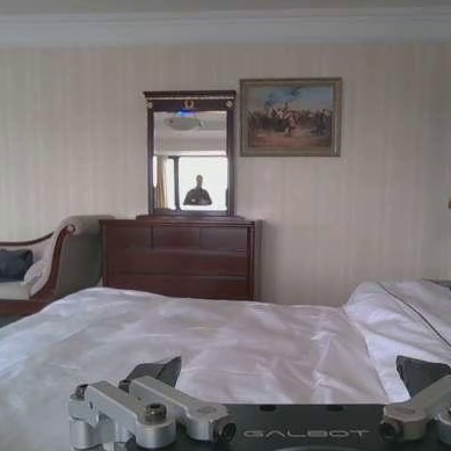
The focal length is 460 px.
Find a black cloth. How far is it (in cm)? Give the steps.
Position in the image: (7, 266)
Edges: (1, 249), (1, 281)
Apparent size = 281 − 249 = 32 px
True size ≈ 24.3 cm
Depth = focal length × true size / apparent size = 460 × 24.3 / 32 = 349.3 cm
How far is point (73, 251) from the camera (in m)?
3.243
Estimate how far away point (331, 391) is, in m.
0.934
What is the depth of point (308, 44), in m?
3.502
